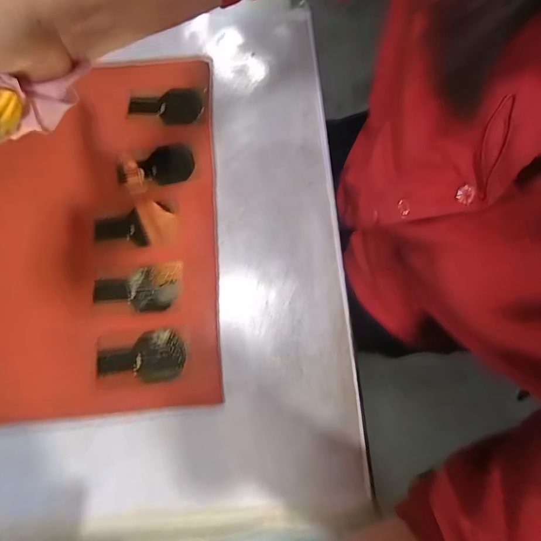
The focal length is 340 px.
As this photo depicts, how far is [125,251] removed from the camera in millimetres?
343

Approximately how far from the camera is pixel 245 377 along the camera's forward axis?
31.7 centimetres

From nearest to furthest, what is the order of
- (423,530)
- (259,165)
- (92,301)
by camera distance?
(423,530) → (92,301) → (259,165)

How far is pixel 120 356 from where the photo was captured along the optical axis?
1.038ft

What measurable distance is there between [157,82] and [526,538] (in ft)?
1.654

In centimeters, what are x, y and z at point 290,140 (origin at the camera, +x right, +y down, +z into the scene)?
(2.3, -14.6, 38.4)

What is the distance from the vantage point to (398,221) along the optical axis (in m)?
0.274

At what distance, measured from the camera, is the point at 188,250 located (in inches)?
13.52

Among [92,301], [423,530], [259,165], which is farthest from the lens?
[259,165]

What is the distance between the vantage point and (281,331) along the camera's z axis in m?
0.334

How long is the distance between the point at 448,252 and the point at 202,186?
250mm

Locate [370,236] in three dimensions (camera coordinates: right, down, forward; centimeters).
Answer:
(11.8, -4.0, 40.4)

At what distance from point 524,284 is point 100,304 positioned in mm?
337

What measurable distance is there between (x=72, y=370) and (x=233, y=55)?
388mm

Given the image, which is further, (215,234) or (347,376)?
(215,234)

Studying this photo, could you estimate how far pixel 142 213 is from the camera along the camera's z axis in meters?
0.354

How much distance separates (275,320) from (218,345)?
60mm

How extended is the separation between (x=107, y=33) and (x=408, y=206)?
0.765 ft

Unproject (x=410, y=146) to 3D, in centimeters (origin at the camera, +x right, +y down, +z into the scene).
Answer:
(10.0, -8.9, 24.5)

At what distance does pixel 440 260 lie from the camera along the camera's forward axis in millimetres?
224

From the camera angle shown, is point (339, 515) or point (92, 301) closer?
point (339, 515)

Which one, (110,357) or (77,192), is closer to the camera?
(110,357)

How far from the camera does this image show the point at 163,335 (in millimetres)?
322
